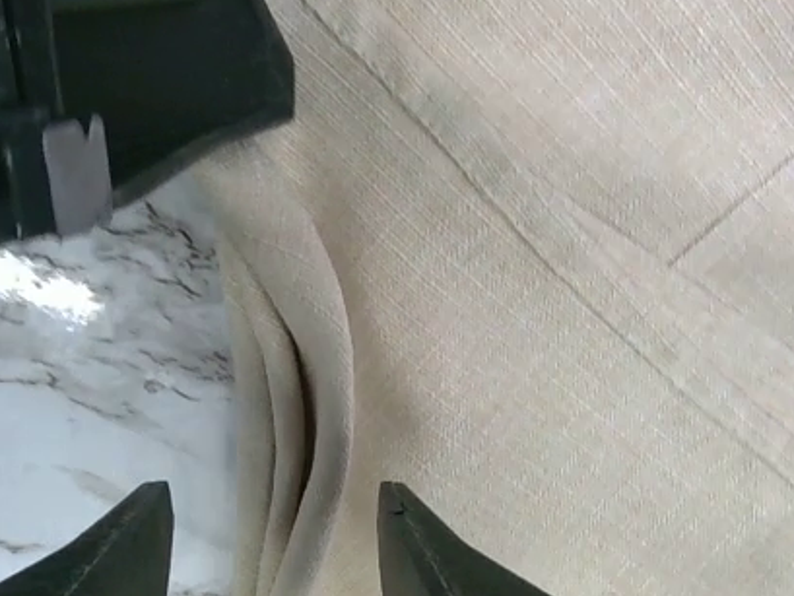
What side-to-side motion aligns the claw with the coarse-woven beige napkin located at (573,251)?
right: 7.1 cm
How much distance separates the camera from the coarse-woven beige napkin located at (573,251)?
18.1 cm
